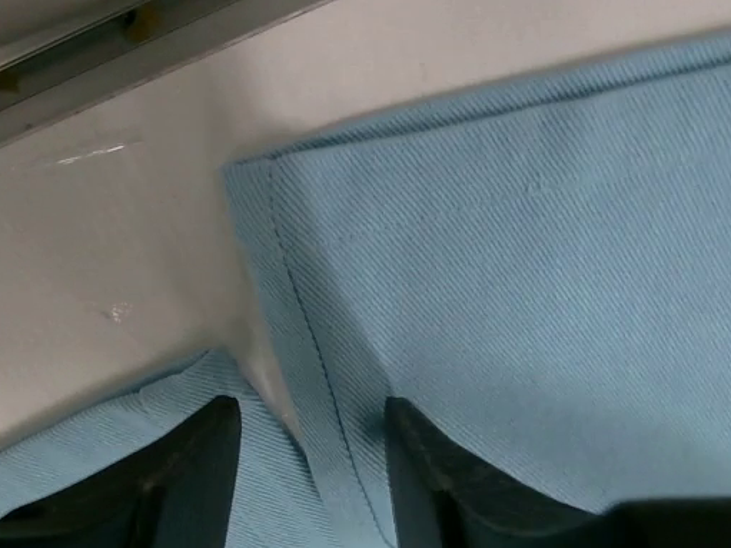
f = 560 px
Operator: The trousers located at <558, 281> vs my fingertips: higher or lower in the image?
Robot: In the image, the trousers located at <558, 281> appears higher than the fingertips.
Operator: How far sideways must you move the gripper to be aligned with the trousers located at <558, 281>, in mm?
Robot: Just about 69 millimetres to the right.
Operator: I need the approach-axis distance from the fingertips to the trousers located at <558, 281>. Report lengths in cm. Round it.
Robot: Close to 3 centimetres.
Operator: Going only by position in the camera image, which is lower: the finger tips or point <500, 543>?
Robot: Point <500, 543> is lower in the camera image.
